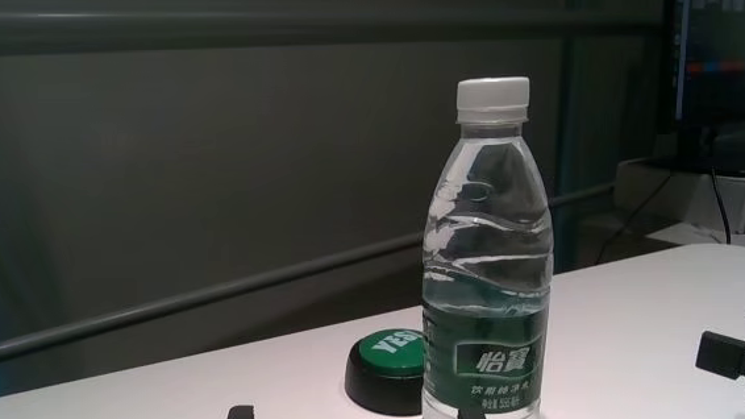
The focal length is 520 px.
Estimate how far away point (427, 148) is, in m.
1.12
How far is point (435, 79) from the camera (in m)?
1.07
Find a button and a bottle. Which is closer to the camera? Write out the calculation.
Button: at (390, 360), depth ≈ 38.6 cm
Bottle: at (487, 295), depth ≈ 24.5 cm
Depths: 24.5 < 38.6
Closer: bottle
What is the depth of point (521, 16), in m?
1.04
